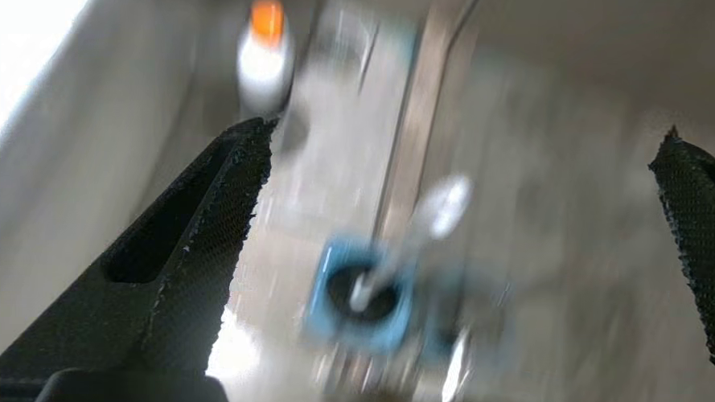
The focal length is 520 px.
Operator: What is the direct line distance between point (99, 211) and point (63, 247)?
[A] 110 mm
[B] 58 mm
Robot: [B]
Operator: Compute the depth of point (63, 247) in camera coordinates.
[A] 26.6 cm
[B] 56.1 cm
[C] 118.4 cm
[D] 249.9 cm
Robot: [B]
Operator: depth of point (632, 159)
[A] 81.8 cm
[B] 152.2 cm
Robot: [A]
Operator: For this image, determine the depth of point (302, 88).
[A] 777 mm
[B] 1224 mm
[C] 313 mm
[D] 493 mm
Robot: [A]
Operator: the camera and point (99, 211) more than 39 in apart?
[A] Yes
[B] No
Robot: [B]
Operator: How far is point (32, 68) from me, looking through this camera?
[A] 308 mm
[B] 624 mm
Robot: [A]
